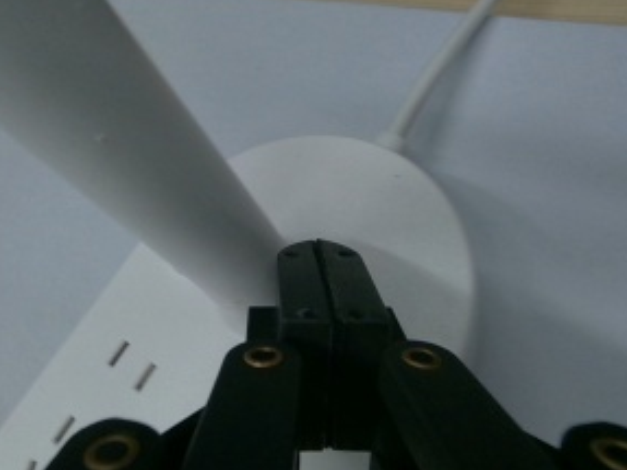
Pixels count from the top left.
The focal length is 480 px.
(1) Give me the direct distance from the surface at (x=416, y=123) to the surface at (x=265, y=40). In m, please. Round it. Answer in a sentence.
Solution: That's roughly 0.09 m.
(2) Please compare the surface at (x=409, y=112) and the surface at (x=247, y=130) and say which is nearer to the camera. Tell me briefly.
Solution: Looks like the surface at (x=409, y=112).
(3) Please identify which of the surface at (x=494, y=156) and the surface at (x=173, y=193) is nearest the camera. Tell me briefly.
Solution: Closer: the surface at (x=173, y=193)
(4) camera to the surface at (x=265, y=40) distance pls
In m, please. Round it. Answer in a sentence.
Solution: I'd say 0.22 m.
